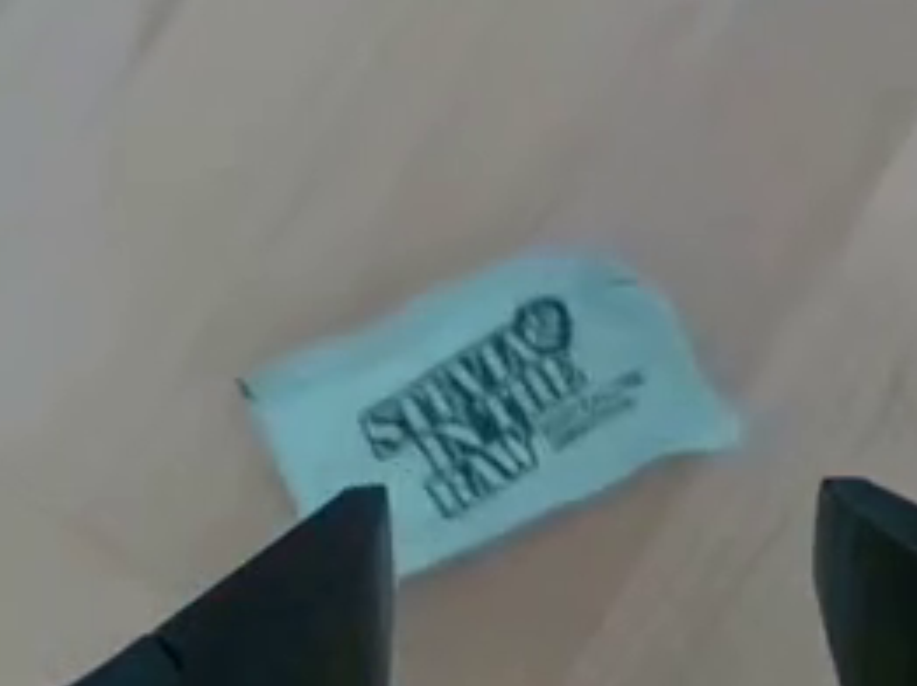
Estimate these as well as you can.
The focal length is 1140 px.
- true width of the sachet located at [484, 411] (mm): 32
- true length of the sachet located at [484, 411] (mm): 55
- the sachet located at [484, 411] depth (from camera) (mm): 144
